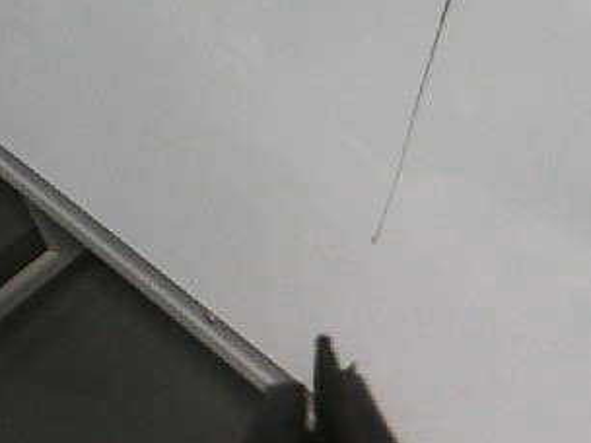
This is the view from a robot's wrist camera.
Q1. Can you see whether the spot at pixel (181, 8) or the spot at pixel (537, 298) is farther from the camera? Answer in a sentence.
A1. Of the spot at pixel (181, 8) and the spot at pixel (537, 298), the one with the larger depth is the spot at pixel (181, 8).

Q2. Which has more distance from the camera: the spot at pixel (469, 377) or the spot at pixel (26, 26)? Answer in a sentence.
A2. Checking the spot at pixel (26, 26) against the spot at pixel (469, 377), the farther from the camera turns out to be the spot at pixel (26, 26).

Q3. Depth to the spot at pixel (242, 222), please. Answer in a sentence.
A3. From the viewpoint of this photo, the spot at pixel (242, 222) is 18.1 inches away.

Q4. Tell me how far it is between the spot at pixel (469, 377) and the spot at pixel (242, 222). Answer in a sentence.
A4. The distance from the spot at pixel (469, 377) to the spot at pixel (242, 222) is 5.2 inches.

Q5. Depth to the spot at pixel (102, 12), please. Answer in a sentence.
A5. Relative to the camera, the spot at pixel (102, 12) sits at a depth of 19.3 inches.

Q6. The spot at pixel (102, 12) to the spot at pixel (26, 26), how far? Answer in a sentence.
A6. A string stretched from the spot at pixel (102, 12) to the spot at pixel (26, 26) would measure 2.6 inches.

